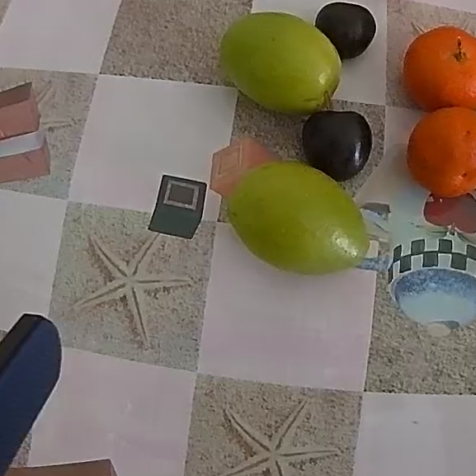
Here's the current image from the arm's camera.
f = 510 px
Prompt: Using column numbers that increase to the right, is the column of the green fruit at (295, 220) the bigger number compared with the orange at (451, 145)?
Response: no

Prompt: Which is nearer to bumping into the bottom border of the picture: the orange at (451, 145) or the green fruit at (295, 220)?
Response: the green fruit

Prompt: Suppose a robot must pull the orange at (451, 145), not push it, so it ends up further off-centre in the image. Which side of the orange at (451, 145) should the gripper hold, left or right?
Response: right

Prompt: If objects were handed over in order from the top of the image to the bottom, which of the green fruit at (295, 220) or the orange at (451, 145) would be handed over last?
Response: the green fruit

